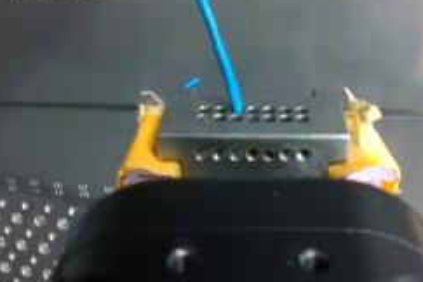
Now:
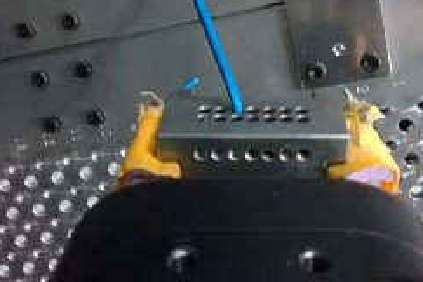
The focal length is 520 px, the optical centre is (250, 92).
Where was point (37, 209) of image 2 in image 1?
out of view
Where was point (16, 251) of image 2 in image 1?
out of view
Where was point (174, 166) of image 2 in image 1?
moved
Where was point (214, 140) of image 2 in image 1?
moved
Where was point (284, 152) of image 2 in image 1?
moved
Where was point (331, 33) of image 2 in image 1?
out of view
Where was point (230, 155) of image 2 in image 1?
moved
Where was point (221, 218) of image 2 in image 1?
on the gripper
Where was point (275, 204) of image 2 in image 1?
on the gripper
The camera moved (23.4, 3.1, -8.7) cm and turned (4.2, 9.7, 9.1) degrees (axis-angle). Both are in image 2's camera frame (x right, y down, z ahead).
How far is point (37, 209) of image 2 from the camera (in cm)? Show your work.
In image 1: out of view, so can't triangulate
Depth by eye ≈ 35.0 cm
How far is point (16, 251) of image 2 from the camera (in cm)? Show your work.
In image 1: out of view, so can't triangulate
Depth by eye ≈ 35.9 cm
